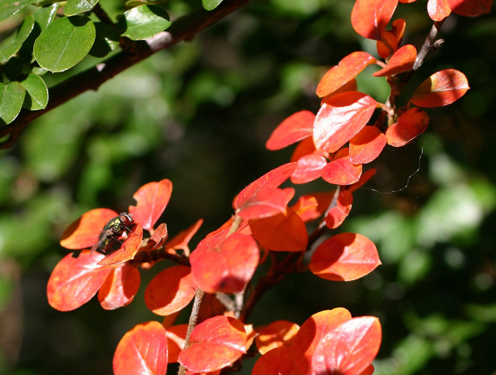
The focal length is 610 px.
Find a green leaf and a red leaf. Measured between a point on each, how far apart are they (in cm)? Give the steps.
Green leaf: pixel (64, 43), depth ≈ 14.2 cm
Red leaf: pixel (226, 265), depth ≈ 11.1 cm
Offset across the image ≈ 6.2 cm
Depth offset = 14.2 - 11.1 = 3.1 cm
Straight-line distance = √(offset across the image² + depth offset²) = √(6.2² + 3.1²) = 6.9 cm
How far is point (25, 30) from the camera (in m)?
0.15
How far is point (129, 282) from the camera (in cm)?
14.7
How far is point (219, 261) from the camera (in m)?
0.11
